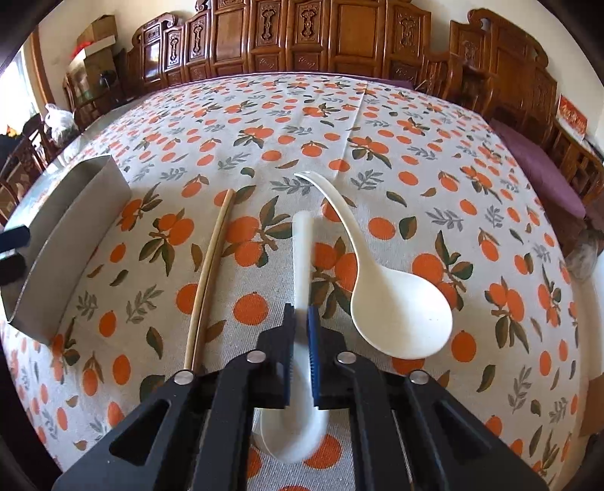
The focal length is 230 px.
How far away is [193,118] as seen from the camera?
319 mm

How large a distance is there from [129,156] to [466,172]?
47.3 centimetres

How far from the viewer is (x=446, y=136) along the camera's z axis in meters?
0.26

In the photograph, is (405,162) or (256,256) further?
(405,162)

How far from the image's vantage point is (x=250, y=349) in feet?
0.39

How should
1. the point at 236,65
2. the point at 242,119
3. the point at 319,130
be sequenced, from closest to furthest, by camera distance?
the point at 319,130 → the point at 242,119 → the point at 236,65

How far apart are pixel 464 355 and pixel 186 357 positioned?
170mm

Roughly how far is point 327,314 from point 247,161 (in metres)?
0.17

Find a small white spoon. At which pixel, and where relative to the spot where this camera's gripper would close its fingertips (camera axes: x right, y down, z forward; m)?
(304, 241), offset (0.001, -0.045, 0.022)

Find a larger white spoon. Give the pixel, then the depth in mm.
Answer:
(402, 313), 121 mm

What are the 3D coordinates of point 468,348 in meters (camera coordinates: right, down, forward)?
(0.106, 0.059, 0.110)

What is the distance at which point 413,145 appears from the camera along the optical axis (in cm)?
23.8

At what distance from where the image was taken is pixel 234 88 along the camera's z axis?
0.41 metres

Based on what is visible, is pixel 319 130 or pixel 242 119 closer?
pixel 319 130

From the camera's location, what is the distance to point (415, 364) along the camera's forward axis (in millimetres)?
110

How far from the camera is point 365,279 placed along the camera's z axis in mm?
132

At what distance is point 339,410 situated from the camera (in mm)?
100

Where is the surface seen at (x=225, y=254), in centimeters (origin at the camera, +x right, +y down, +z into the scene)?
(-5.2, 0.0, 15.6)
